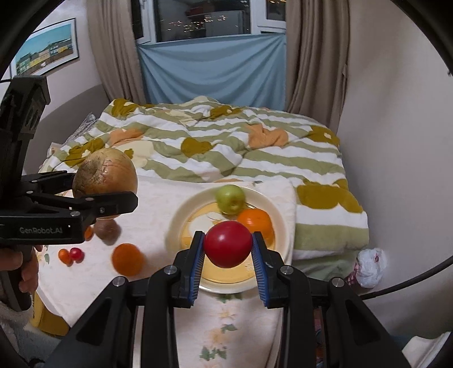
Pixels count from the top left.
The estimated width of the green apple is 5.0 cm.
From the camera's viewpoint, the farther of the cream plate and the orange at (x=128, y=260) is the cream plate.
